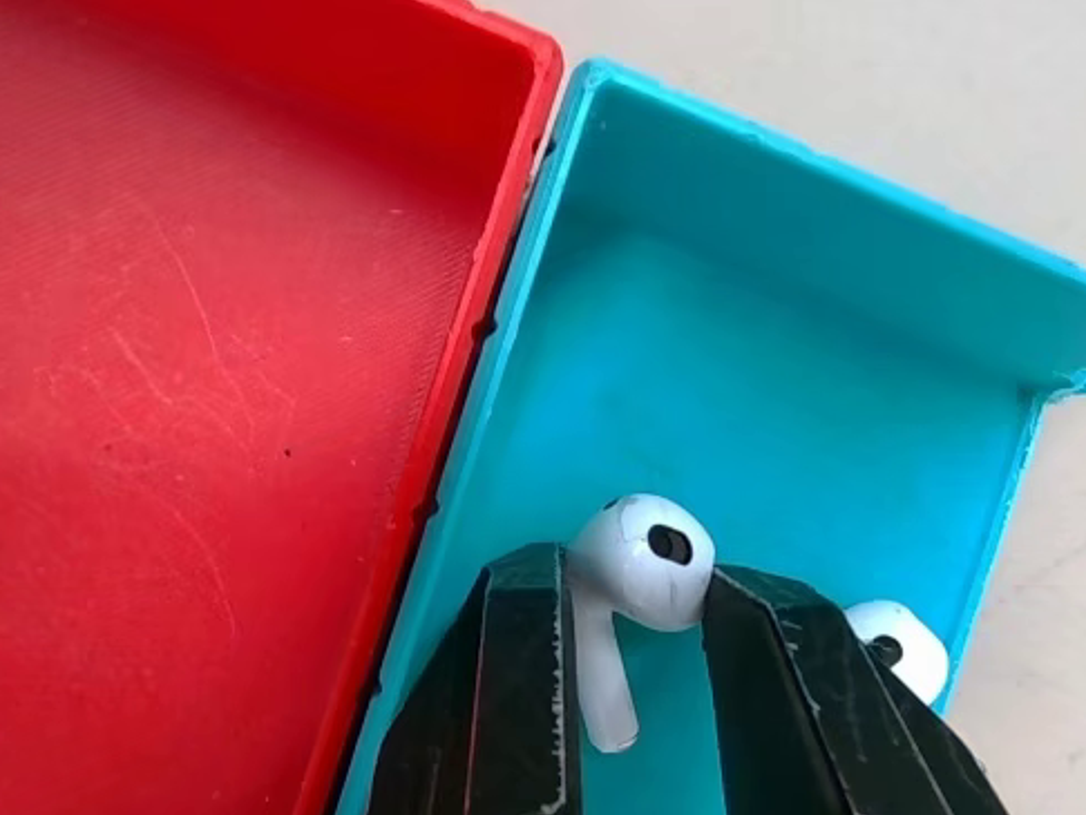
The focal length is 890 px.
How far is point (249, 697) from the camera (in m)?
0.105
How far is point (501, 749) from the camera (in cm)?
6.5
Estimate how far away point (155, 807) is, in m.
0.103
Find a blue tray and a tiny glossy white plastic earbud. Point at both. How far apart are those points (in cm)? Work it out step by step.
Blue tray: at (749, 331), depth ~ 11.5 cm
Tiny glossy white plastic earbud: at (903, 644), depth ~ 10.9 cm
Difference across the image ~ 4.4 cm
Depth difference = 11.5 - 10.9 = 0.6 cm
Straight-line distance = sqrt(difference across the image**2 + depth difference**2) = sqrt(4.4**2 + 0.6**2) = 4.4 cm
